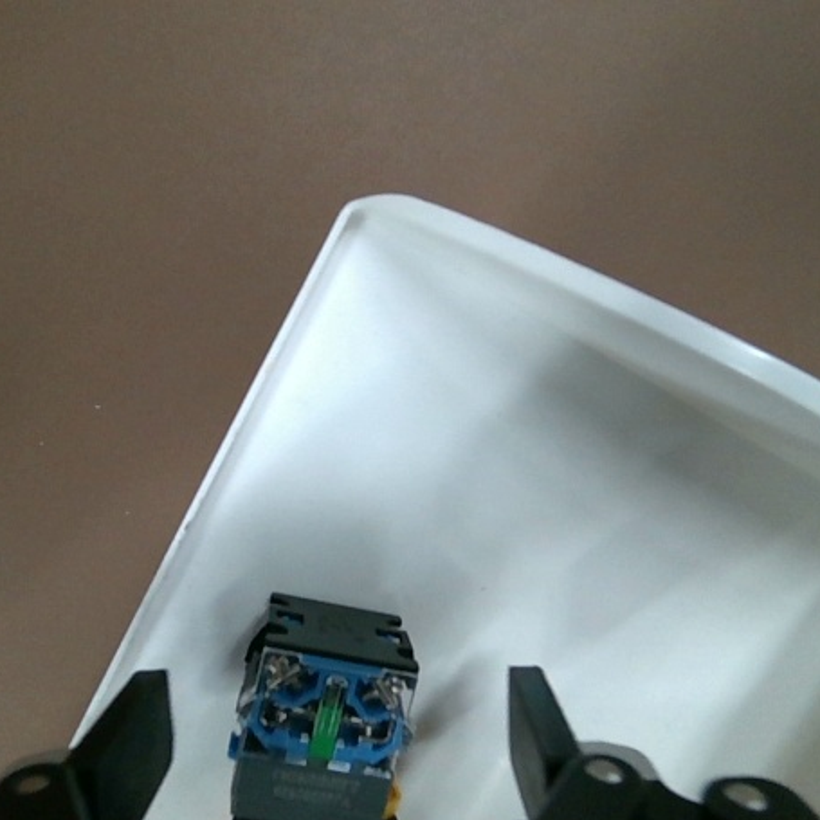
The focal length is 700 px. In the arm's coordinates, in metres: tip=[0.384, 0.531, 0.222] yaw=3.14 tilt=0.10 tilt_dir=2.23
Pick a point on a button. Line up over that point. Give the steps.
Button: at (323, 712)
Spot straight below the gripper: (338, 689)
Offset right in the image ≈ -0.004 m
Offset up in the image ≈ 0.000 m
Image right, in the arm's axes = (cos(yaw), sin(yaw)) = (cos(3.14), sin(3.14)) = (-1.000, 0.002)
Image up, in the arm's axes = (-sin(yaw), cos(yaw)) = (-0.002, -1.000)
Move = offset right × image right + offset up × image up = -0.004 × (-1.000, 0.002) + 0.000 × (-0.002, -1.000) = (0.004, 0.000) m
Target = tip + move = (0.384, 0.531) + (0.004, 0.000) = (0.388, 0.531) m
Length of the move = √(0.004² + 0.000²) = 0.004 m
Lined up before the move (within 0.02 m)? 0.004 < 0.02, so yes
